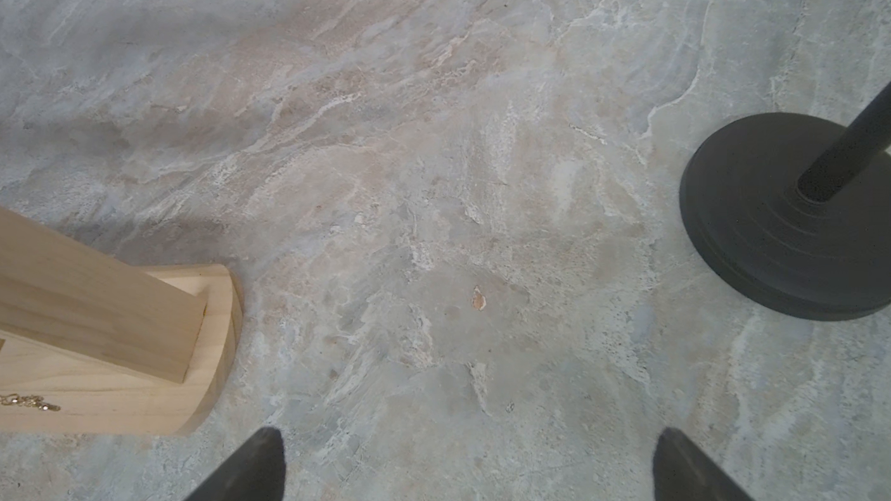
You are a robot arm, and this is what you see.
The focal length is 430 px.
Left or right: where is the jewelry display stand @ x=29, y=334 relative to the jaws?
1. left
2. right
1
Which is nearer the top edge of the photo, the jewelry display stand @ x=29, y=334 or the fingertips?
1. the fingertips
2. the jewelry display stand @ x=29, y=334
2
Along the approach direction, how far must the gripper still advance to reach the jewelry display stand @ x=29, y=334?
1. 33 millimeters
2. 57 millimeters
2
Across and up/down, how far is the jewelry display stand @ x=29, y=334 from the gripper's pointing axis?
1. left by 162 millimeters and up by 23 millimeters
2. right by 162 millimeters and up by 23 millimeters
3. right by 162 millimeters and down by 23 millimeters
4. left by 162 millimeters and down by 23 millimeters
4
